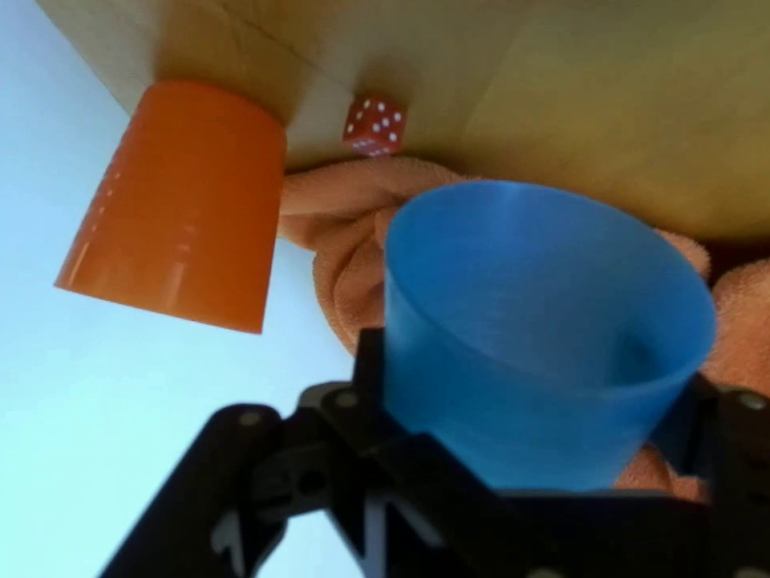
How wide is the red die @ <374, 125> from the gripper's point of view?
About 2.0 cm.
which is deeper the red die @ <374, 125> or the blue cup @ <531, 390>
The red die.
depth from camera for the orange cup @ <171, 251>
About 19.8 cm.
